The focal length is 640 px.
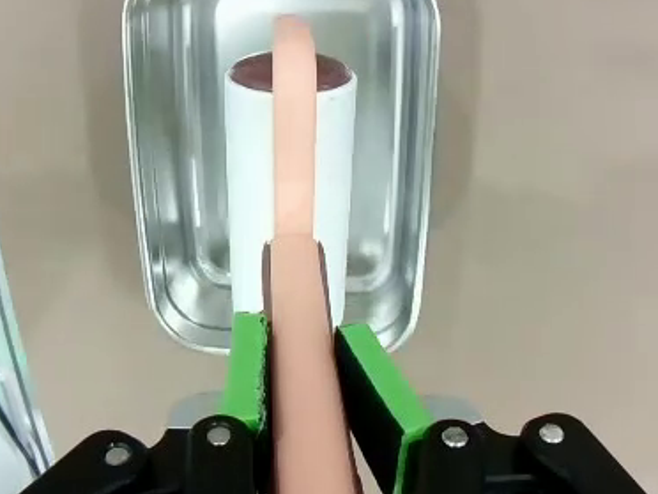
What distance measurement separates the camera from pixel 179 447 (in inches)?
4.23

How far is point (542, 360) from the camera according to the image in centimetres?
35.9

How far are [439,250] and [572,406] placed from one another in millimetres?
142

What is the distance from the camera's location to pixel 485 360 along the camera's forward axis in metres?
0.361

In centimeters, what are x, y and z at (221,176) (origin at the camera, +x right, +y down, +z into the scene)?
(-5.4, -3.5, 31.9)

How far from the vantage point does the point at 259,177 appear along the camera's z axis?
0.191 metres

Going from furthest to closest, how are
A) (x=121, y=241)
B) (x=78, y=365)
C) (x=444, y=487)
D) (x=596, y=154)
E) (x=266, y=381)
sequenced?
(x=78, y=365) → (x=121, y=241) → (x=596, y=154) → (x=266, y=381) → (x=444, y=487)

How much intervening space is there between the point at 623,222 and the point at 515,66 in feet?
0.345

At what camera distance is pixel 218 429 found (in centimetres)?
10.5

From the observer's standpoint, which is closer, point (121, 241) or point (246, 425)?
point (246, 425)

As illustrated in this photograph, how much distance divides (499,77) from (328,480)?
9.20 inches

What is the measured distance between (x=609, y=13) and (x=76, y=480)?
29.4 centimetres

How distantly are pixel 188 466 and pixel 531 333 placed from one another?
29.0cm

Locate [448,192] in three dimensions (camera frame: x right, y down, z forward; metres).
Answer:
(0.061, -0.027, 0.319)

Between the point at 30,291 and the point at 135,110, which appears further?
the point at 30,291

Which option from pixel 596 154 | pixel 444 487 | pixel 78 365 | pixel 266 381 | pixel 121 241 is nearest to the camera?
pixel 444 487

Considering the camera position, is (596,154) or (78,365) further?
(78,365)

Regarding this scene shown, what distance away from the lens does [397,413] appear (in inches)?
4.58

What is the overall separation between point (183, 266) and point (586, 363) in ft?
0.785

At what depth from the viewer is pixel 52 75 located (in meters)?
0.306

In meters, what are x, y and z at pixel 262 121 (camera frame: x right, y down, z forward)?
(-0.020, -0.037, 0.184)

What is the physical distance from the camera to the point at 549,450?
0.102m

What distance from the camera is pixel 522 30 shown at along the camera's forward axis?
0.924ft
